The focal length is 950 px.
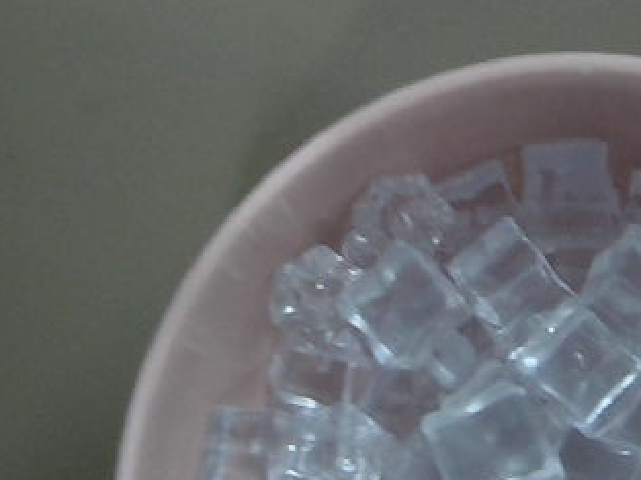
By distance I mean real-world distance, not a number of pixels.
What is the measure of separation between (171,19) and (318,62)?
5.0cm

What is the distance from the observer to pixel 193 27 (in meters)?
0.309

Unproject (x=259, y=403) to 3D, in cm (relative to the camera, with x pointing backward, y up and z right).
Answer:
(-25.9, -4.3, -1.6)

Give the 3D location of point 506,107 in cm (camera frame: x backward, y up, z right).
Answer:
(-22.4, 3.2, 4.5)

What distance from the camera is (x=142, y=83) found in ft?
1.018

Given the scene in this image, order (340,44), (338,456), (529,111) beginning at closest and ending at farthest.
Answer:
(529,111) → (338,456) → (340,44)

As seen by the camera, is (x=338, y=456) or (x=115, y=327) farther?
(x=115, y=327)

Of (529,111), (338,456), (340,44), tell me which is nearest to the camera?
(529,111)

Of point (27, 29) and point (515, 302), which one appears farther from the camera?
point (27, 29)

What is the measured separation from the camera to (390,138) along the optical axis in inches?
8.71

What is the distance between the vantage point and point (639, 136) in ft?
0.774

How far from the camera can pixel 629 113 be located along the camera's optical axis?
225mm

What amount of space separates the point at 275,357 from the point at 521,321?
6.6 cm

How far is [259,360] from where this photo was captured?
25.9cm

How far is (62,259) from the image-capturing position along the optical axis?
1.026ft

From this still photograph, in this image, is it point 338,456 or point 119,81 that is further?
point 119,81

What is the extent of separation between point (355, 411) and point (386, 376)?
0.039ft

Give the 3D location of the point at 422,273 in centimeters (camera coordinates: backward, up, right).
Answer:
(-24.7, -0.9, 2.7)

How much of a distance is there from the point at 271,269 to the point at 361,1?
0.350ft

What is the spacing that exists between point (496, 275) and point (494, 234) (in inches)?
0.42

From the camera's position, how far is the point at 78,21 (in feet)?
1.022

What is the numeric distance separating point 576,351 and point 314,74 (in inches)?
4.89

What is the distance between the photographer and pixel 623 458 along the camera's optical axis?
0.789 feet
